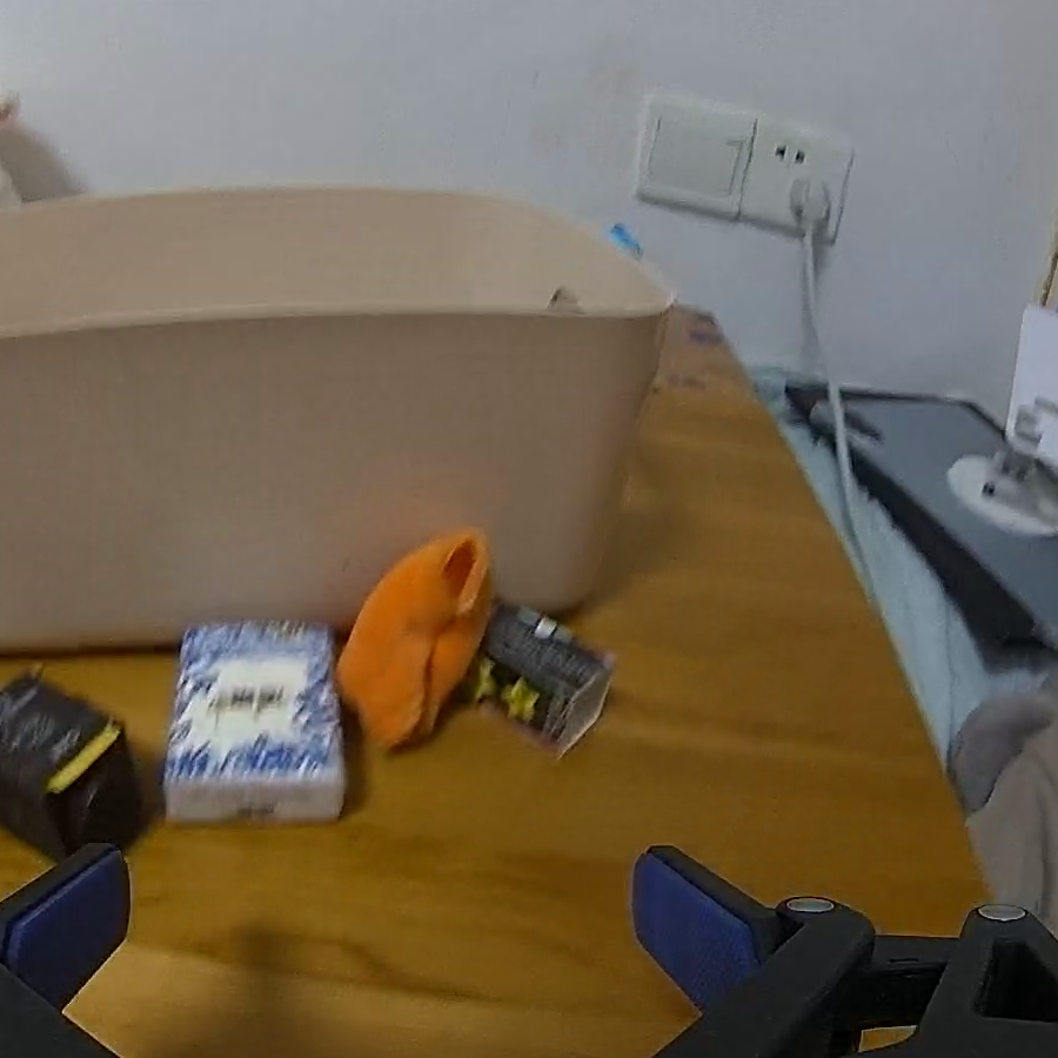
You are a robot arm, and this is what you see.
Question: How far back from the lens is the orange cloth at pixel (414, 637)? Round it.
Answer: about 0.24 m

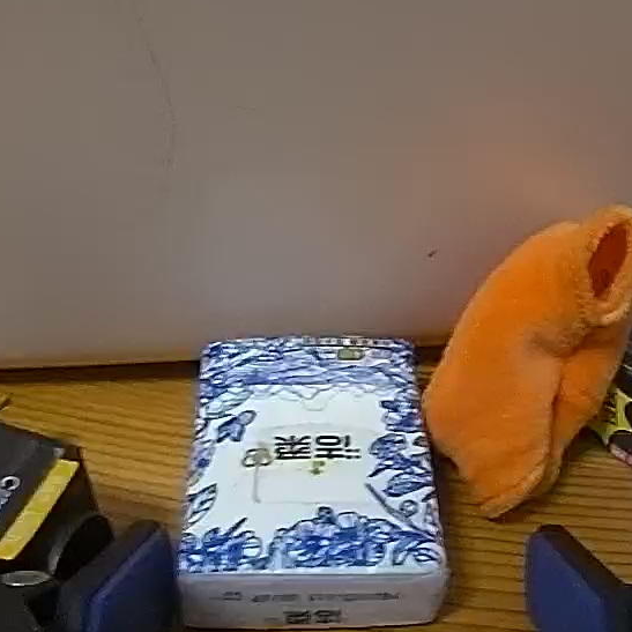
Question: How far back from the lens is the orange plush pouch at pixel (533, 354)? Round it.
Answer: about 0.16 m

